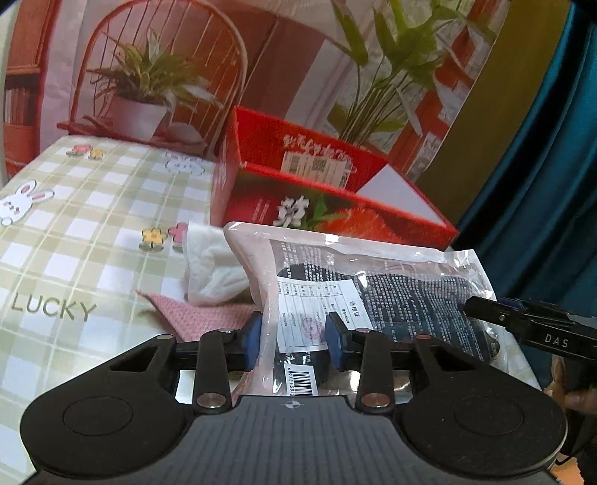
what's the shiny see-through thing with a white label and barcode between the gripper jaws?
a clear plastic package
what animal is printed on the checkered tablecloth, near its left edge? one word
rabbit
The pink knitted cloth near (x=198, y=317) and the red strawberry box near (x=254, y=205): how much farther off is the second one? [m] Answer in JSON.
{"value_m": 0.046}
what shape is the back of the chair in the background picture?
it's a rounded arch with thin vertical spindles.
